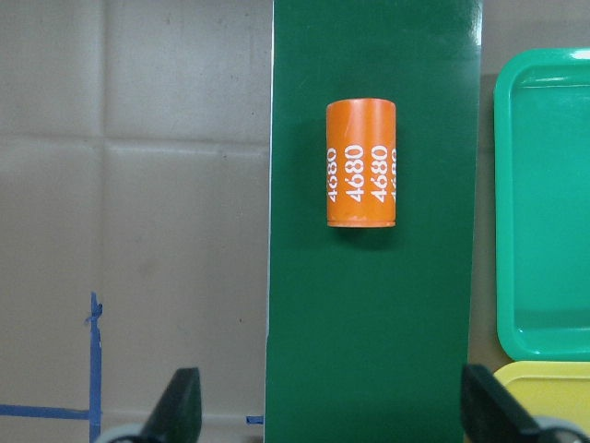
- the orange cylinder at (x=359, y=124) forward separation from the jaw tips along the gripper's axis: 4.6 inches.
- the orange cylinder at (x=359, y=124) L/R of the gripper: Right.
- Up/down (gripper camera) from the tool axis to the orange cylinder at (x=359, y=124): Up.
